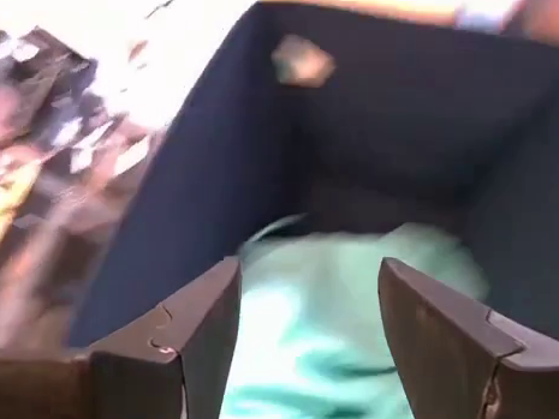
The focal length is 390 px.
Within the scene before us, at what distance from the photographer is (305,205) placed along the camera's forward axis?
0.47 meters

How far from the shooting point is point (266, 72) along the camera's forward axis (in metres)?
0.35

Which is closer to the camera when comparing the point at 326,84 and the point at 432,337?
the point at 432,337

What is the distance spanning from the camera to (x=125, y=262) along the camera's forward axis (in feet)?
0.74

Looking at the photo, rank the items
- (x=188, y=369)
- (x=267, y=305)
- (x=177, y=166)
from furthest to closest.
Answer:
(x=267, y=305) → (x=177, y=166) → (x=188, y=369)

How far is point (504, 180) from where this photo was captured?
365 mm

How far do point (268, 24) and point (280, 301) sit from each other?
0.24 m

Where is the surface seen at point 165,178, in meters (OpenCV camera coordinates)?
(-0.074, -0.020, 0.250)

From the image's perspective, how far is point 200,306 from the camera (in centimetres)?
7.5

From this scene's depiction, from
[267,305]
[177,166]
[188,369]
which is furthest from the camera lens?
[267,305]

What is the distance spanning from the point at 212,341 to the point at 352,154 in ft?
1.26

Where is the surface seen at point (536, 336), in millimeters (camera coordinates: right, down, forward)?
(43, 21, 65)

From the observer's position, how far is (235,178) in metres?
0.34

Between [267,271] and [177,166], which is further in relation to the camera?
[267,271]

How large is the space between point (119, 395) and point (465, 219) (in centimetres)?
45.1

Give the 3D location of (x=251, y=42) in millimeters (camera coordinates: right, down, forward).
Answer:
(-23, -137, 319)

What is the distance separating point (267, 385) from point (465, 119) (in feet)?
0.93

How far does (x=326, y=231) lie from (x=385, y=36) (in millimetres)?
223

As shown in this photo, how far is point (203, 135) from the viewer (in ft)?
0.92

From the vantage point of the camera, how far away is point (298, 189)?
0.47 metres

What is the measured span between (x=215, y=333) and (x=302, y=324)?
0.26 meters

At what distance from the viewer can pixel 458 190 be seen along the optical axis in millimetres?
431

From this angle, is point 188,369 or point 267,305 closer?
point 188,369
